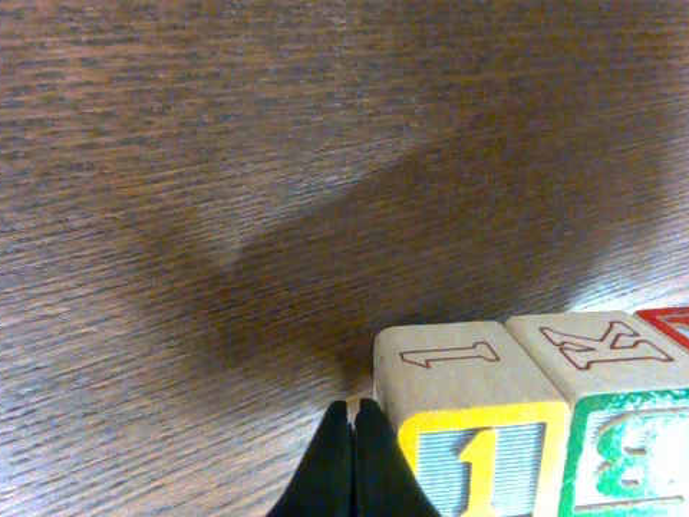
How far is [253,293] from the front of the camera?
0.301ft

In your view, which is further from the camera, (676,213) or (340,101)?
(676,213)

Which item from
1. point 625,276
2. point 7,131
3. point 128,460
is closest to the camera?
point 7,131

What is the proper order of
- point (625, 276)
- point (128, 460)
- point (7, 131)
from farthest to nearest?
1. point (625, 276)
2. point (128, 460)
3. point (7, 131)

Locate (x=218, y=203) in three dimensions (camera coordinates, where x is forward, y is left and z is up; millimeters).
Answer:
(84, 22, 10)

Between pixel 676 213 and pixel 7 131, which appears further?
pixel 676 213

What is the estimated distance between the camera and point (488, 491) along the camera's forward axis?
8.3 cm

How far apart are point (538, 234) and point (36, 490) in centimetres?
12.0

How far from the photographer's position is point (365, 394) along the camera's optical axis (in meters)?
0.11

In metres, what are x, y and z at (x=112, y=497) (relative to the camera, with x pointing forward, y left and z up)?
(0.092, 0.046, -0.047)

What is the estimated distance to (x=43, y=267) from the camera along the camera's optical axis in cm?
7.7

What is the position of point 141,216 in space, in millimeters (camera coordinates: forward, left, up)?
(80, 34, 7)

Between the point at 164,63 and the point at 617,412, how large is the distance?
0.10 metres

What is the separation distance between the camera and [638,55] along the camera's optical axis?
4.44 inches

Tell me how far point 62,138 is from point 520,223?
96 millimetres

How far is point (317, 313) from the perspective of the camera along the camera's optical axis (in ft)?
0.32

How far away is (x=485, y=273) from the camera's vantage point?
113 millimetres

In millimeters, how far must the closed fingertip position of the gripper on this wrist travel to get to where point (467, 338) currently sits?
30

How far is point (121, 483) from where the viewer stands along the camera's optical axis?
0.09 metres

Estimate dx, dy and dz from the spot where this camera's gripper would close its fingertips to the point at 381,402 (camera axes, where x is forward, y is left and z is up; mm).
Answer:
(0, -5, 4)

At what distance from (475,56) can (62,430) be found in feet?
0.35

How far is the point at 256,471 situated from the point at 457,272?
0.06 metres

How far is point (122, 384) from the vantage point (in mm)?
87

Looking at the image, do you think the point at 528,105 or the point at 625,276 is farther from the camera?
the point at 625,276

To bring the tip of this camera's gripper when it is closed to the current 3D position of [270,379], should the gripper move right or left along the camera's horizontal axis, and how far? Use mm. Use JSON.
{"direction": "left", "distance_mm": 18}

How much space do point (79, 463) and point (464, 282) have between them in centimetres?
8.8

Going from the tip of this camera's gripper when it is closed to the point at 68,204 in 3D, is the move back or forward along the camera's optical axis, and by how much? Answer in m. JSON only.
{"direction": "back", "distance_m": 0.020}
